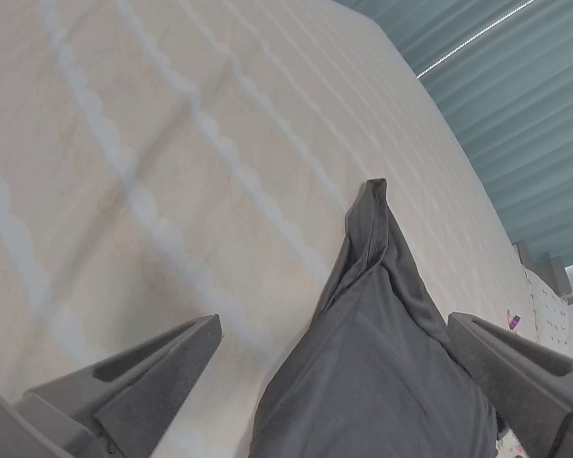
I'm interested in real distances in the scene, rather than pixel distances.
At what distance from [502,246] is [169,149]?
3.691 feet

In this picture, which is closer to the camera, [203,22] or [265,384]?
[265,384]

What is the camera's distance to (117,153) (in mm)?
142

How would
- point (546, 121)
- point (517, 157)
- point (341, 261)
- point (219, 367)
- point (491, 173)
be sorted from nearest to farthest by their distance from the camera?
1. point (219, 367)
2. point (341, 261)
3. point (546, 121)
4. point (517, 157)
5. point (491, 173)

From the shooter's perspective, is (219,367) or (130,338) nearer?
(130,338)

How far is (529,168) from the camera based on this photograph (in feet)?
3.16

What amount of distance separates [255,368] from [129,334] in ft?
0.26

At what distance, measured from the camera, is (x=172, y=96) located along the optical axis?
17.6 centimetres

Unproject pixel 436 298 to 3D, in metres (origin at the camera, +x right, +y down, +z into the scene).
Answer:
(0.207, 0.105, 0.307)

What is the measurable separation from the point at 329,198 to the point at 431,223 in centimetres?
24.5

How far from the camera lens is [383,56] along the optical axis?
0.62 meters

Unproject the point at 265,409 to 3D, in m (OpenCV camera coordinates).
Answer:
(-0.017, 0.113, 0.139)

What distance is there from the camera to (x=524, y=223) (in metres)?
1.16

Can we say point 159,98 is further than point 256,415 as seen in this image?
Yes

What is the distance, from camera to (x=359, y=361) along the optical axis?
0.641 ft

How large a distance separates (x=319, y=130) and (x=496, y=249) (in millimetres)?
820

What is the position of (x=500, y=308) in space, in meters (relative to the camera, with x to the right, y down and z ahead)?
(0.552, 0.234, 0.498)

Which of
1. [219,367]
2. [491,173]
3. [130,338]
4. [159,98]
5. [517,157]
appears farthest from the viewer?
[491,173]

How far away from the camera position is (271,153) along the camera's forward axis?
0.22 metres

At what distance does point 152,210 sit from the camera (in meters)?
0.15

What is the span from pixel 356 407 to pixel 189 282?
163mm

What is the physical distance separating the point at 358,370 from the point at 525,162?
157.3 centimetres

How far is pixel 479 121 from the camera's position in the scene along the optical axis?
3.333 ft
